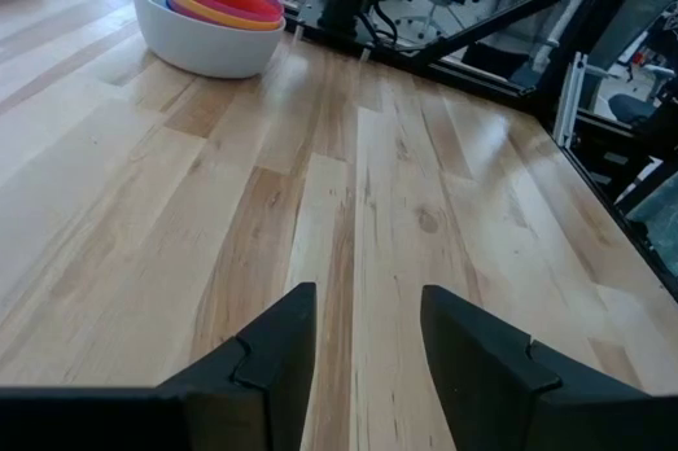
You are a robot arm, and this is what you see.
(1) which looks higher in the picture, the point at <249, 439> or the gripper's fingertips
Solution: the gripper's fingertips
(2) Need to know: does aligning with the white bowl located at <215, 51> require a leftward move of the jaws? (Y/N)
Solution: Y
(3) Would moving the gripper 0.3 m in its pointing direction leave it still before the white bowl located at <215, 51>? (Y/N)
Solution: Y
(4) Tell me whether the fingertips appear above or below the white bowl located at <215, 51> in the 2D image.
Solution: below
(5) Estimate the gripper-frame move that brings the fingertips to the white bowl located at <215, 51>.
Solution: 0.131 m left, 0.090 m up, 0.360 m forward
